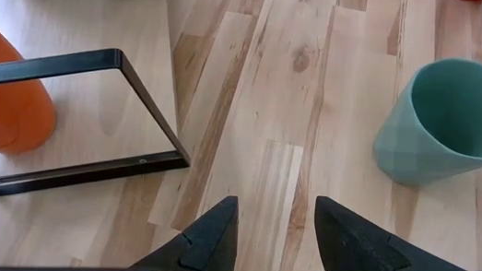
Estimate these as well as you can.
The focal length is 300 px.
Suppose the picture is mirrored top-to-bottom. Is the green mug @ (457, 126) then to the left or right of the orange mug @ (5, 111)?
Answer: right
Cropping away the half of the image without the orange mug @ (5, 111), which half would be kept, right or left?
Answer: left
